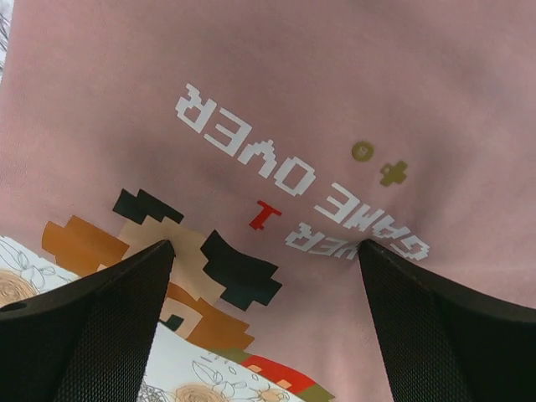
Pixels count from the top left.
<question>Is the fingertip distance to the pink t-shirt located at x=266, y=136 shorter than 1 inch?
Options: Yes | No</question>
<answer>No</answer>
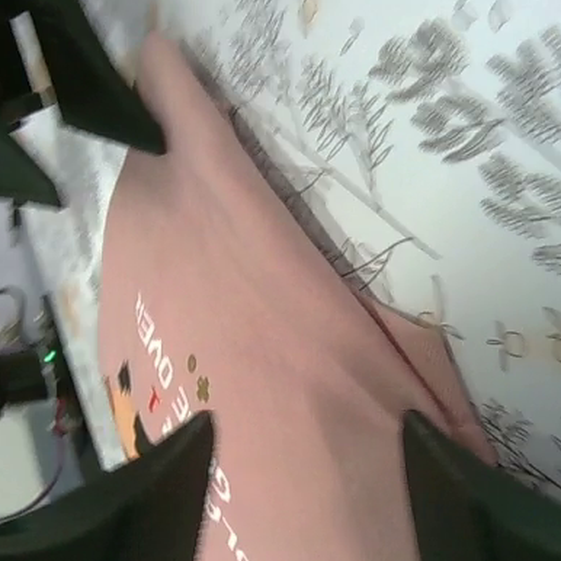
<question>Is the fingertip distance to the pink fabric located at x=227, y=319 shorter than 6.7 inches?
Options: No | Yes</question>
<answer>Yes</answer>
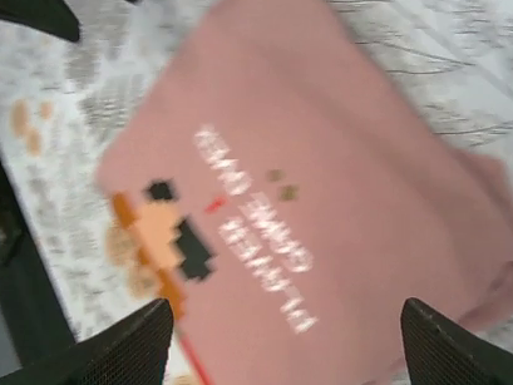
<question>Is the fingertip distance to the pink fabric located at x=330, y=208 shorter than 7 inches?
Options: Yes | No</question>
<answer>Yes</answer>
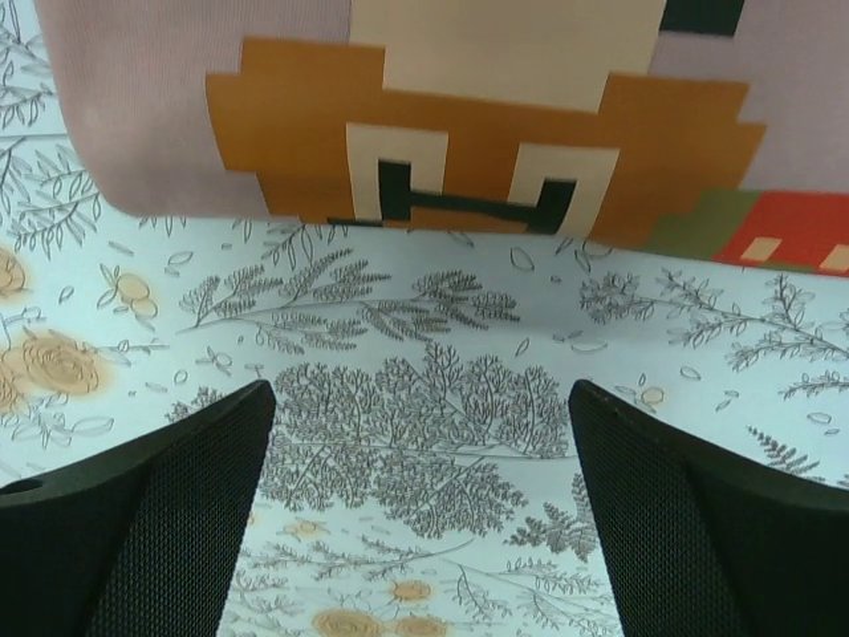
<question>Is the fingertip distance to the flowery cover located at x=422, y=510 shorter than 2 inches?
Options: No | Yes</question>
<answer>No</answer>
